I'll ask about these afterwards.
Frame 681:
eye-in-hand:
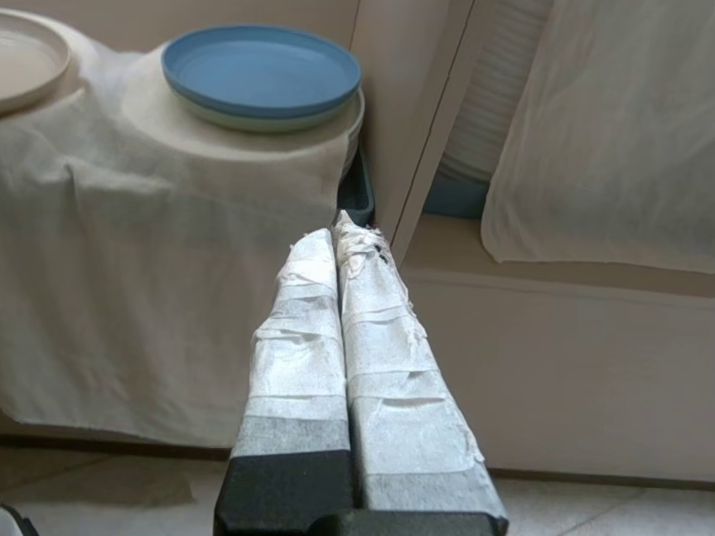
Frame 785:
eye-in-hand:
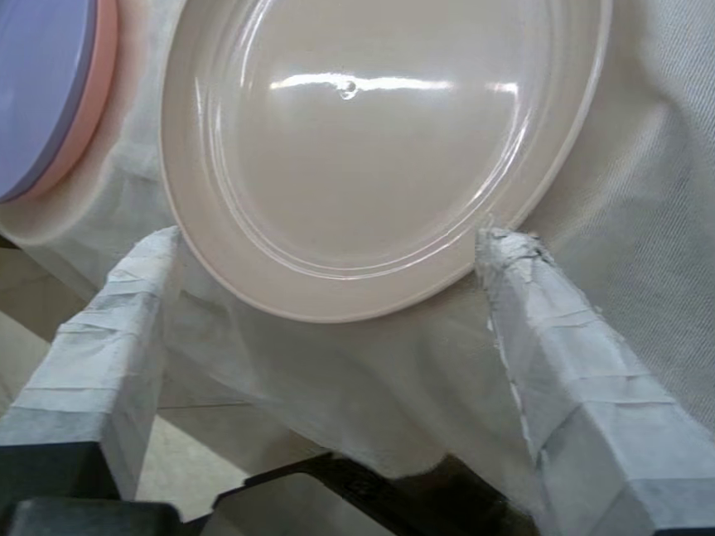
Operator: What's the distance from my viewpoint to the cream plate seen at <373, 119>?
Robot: ~22.0 cm
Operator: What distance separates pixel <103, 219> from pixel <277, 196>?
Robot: ~14.4 cm
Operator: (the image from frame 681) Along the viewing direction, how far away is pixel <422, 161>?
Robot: ~42.6 cm
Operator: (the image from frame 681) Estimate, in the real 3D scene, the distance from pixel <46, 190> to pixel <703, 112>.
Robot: ~59.5 cm
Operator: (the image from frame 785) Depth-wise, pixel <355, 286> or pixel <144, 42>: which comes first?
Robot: Pixel <355, 286>
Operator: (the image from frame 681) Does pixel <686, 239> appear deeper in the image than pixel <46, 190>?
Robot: Yes
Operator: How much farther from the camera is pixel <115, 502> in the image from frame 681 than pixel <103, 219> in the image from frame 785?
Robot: 35.7 cm
